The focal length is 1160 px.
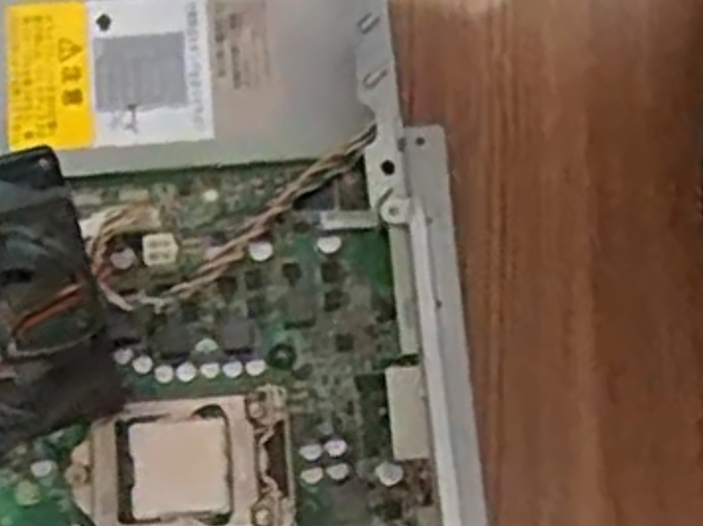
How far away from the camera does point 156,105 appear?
423 mm

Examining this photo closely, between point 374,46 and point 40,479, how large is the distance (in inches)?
7.10

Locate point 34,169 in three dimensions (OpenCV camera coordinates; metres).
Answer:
(-0.089, -0.027, 0.324)

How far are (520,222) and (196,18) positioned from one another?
0.461ft

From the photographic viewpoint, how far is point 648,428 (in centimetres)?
40.3

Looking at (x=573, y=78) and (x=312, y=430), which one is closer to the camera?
(x=312, y=430)

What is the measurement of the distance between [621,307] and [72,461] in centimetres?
19.6

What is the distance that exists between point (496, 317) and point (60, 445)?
154mm

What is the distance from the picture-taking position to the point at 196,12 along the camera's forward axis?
1.426ft

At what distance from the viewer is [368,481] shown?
0.377 m

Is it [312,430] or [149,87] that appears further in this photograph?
[149,87]

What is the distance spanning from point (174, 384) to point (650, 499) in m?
0.165

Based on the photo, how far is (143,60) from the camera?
1.406ft

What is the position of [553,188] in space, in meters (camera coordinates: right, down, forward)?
(0.072, -0.026, 0.422)

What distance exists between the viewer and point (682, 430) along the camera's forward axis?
405 millimetres

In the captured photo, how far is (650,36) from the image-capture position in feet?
1.455

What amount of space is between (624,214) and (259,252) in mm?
132

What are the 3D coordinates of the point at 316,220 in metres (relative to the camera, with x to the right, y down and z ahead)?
(-0.012, -0.015, 0.405)

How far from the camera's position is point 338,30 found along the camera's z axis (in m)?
0.434

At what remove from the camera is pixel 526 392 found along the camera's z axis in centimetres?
39.5
